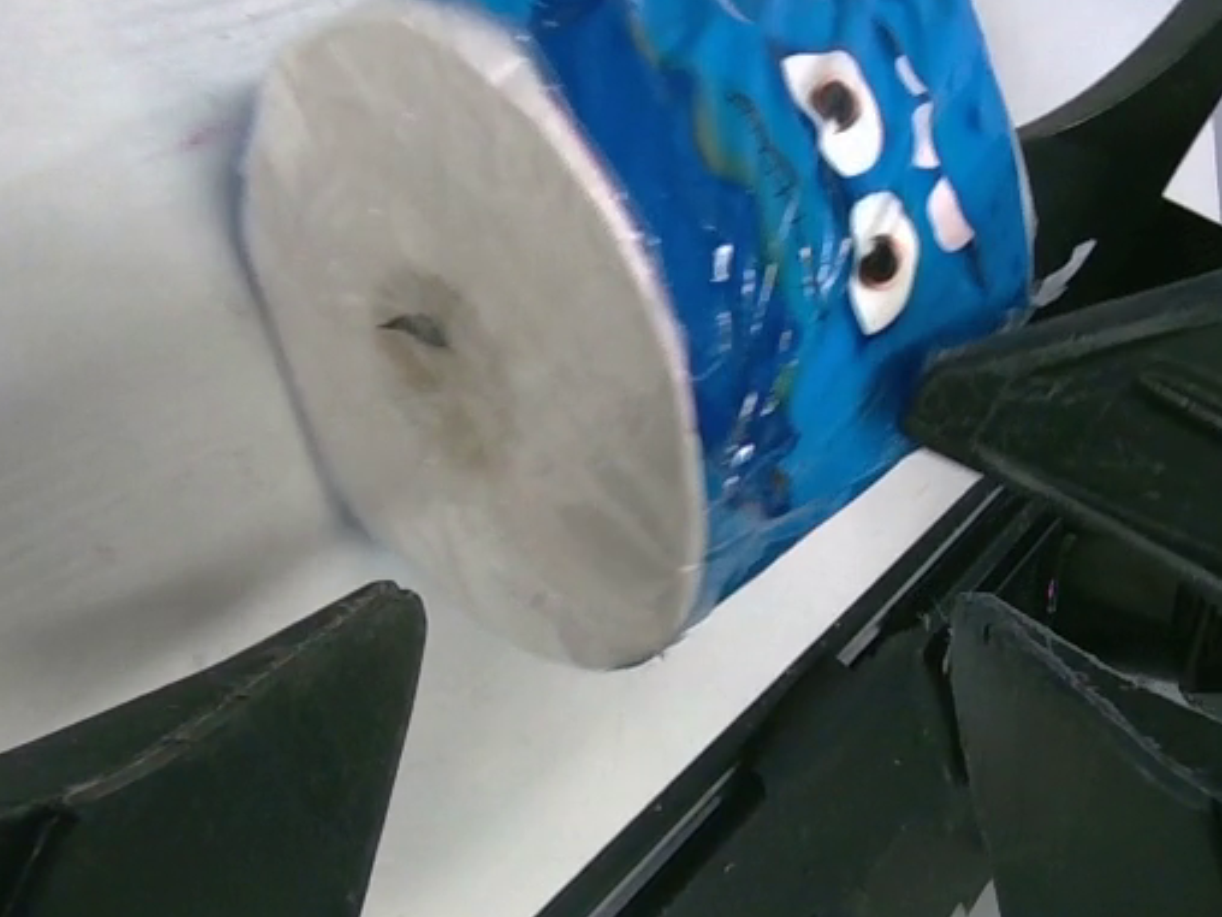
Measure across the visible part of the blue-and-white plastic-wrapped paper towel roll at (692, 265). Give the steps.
True size ≈ 13.7 cm
Opposite edges: (298, 397), (1017, 157)
Size in pixels = sqrt((1017 - 298)^2 + (397 - 157)^2) = 758 px
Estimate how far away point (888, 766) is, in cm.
37.8
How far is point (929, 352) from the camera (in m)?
0.168
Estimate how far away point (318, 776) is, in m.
0.112
